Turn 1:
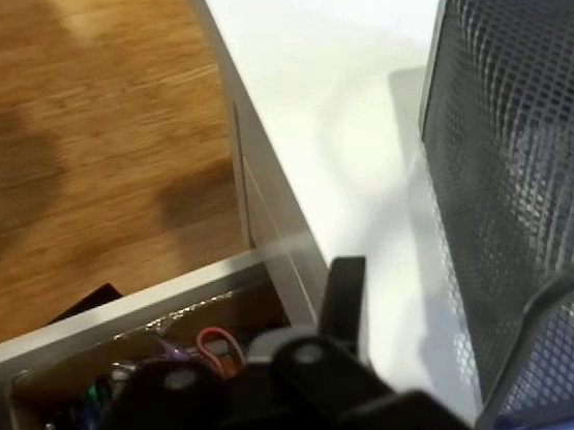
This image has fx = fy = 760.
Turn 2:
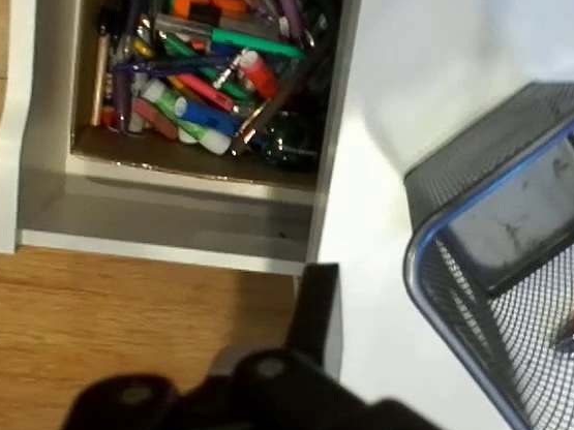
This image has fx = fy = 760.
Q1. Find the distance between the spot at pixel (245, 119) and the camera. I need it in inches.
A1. 25.7

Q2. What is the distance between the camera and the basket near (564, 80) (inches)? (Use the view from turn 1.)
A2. 8.3

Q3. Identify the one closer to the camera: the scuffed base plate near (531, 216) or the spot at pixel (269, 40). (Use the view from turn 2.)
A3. scuffed base plate near (531, 216)

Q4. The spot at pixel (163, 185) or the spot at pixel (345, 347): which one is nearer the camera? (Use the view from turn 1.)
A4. spot at pixel (345, 347)

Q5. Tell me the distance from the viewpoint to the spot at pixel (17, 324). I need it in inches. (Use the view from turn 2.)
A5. 45.0

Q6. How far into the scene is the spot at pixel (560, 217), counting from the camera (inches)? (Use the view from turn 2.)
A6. 12.9

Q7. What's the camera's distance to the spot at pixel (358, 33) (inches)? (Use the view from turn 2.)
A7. 12.2

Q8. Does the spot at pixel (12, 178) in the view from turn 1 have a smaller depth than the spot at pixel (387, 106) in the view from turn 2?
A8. no

